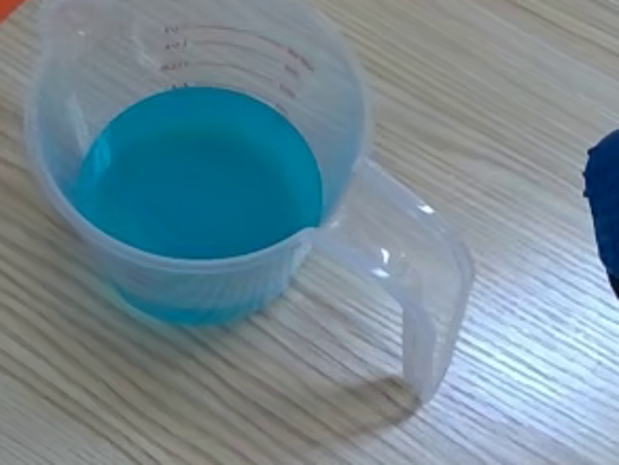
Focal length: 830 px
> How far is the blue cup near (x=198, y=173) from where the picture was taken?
29.0 centimetres.
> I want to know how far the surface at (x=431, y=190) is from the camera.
31.8 centimetres.
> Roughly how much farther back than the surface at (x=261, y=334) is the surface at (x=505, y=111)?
4.5 centimetres.
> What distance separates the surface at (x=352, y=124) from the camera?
24.0 centimetres.
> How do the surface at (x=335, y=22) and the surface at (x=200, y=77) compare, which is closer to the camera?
The surface at (x=200, y=77).
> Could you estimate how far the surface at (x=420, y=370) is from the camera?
27.7 centimetres.
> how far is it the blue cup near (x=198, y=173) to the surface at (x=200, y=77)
3.4 centimetres.
